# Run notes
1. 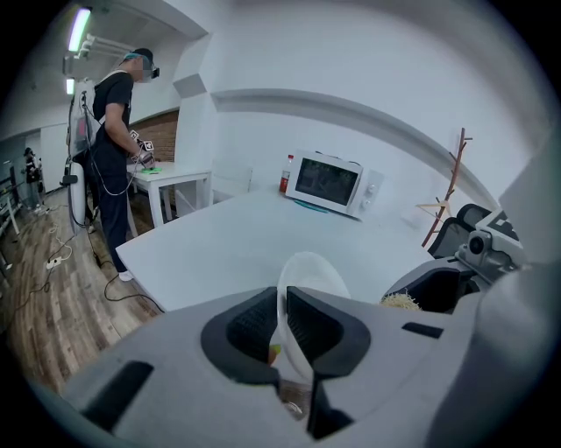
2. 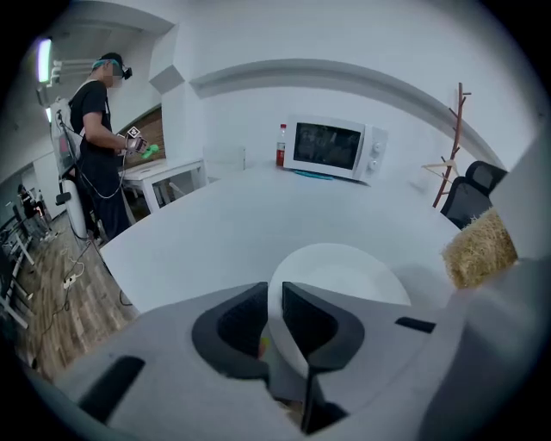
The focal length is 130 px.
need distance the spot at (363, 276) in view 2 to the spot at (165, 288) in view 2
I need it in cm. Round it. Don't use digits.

Twenty-two centimetres.

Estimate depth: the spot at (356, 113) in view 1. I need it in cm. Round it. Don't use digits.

Seventy-six centimetres.

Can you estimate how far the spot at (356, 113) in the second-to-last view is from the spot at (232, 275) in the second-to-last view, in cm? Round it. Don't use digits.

One hundred twenty-seven centimetres.

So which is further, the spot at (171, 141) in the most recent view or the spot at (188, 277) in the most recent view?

The spot at (171, 141) in the most recent view.

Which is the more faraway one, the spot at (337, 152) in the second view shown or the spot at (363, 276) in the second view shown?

The spot at (337, 152) in the second view shown.

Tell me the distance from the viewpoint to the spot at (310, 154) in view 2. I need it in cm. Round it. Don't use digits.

Fifty-two centimetres.

